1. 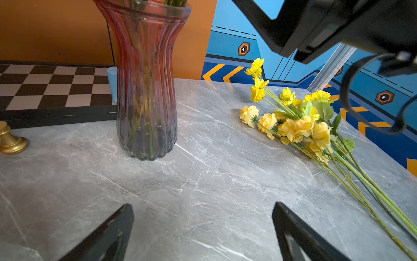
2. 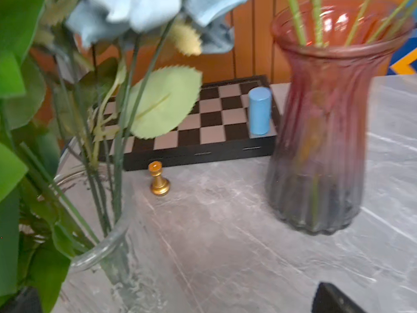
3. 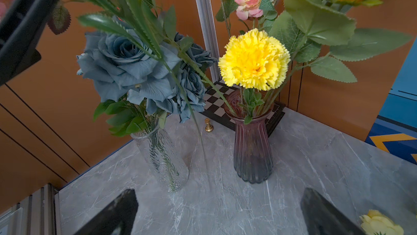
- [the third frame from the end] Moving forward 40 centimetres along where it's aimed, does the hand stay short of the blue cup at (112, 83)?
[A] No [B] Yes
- A
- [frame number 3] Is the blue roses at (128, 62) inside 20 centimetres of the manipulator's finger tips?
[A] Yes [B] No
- A
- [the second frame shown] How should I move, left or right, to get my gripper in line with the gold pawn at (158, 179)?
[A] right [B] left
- B
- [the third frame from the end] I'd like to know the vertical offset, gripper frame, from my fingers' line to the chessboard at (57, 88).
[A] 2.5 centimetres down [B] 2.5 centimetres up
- B
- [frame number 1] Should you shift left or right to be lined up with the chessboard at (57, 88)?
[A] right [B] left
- B
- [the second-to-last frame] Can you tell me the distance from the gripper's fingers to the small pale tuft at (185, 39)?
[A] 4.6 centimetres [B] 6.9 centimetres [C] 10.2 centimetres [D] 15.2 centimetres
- C
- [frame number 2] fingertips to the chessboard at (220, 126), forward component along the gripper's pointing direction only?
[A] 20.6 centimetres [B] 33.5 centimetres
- B
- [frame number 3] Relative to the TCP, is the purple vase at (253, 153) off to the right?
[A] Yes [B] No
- A
